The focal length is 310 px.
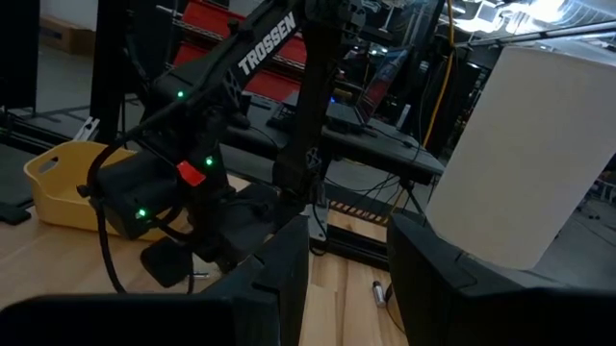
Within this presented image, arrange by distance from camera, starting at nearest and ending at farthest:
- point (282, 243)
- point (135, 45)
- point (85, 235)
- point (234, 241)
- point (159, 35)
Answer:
point (282, 243), point (234, 241), point (85, 235), point (135, 45), point (159, 35)

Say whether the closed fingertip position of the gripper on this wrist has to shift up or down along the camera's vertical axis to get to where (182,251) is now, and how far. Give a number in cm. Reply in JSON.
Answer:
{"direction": "down", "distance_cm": 7.0}

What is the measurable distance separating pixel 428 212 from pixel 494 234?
0.091m

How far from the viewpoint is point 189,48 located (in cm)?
246.6

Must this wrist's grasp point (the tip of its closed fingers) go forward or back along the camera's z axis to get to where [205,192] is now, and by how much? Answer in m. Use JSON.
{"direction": "forward", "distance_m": 0.221}

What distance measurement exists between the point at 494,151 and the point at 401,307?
35.4cm

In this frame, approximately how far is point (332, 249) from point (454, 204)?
0.256 m

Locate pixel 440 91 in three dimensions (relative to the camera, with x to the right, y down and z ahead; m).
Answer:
(0.496, -0.319, 1.189)

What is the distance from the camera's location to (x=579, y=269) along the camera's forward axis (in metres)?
3.049

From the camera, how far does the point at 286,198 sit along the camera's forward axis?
1.802 feet

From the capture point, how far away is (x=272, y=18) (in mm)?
331

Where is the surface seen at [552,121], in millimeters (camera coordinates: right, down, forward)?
(260, -58, 331)

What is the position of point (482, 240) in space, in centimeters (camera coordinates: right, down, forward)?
(21.6, 8.2, 38.9)

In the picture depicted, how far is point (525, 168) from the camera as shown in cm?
35.6

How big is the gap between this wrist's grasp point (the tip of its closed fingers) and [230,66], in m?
0.249

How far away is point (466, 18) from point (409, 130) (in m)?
3.931

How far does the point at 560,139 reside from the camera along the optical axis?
1.087 feet

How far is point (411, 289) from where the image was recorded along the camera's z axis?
3.17 inches

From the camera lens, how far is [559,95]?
32.2 centimetres

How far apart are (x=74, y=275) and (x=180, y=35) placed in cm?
251.8

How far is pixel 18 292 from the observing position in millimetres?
332

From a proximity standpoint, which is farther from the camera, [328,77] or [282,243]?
[328,77]

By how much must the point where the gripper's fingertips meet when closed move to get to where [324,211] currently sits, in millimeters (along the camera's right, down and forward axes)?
(22, 62, 583)

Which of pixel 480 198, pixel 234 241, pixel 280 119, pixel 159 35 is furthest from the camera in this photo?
pixel 159 35

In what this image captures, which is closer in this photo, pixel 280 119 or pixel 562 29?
pixel 280 119

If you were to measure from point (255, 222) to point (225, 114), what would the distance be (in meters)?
0.133

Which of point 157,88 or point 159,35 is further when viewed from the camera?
point 159,35
